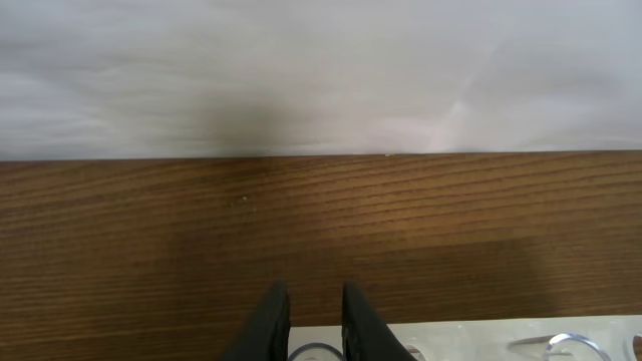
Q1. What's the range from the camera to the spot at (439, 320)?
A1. 204 mm

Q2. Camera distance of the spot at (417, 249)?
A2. 228 mm

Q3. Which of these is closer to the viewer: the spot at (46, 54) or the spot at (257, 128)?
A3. The spot at (46, 54)

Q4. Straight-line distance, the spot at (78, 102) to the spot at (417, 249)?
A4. 245 mm

